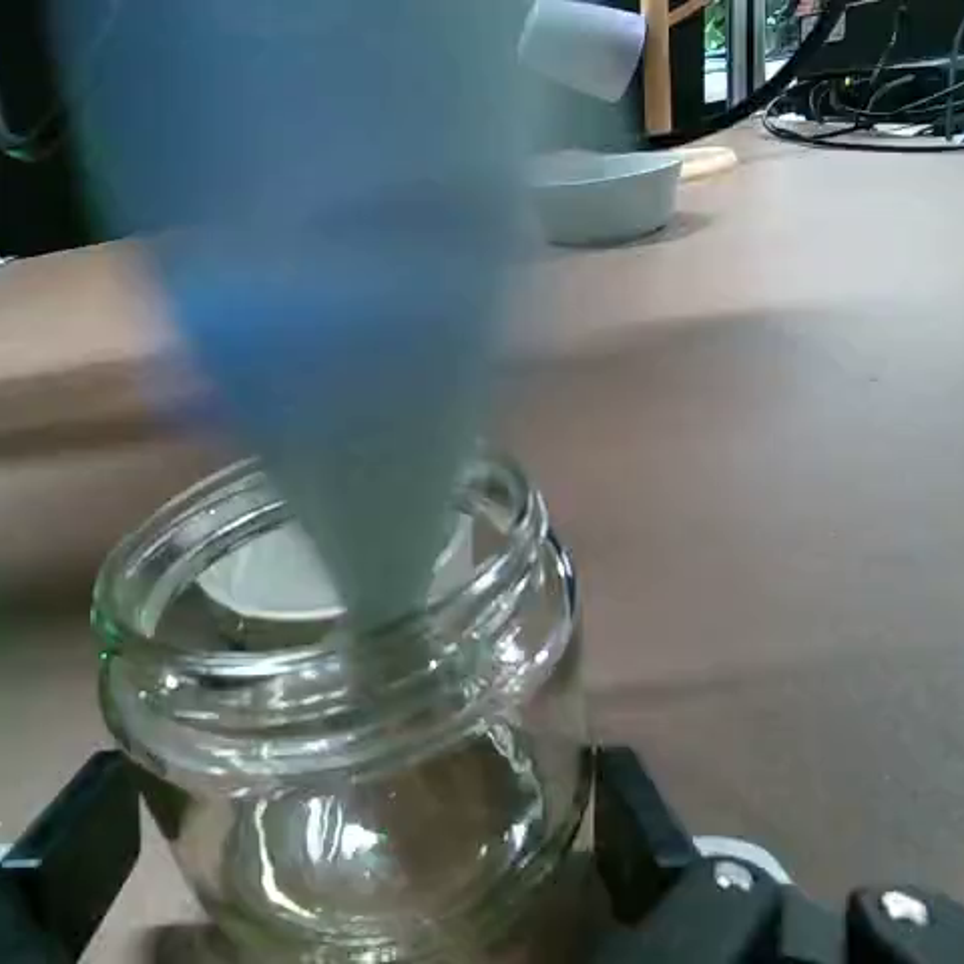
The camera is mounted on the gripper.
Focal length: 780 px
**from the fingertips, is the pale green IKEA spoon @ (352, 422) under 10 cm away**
Yes

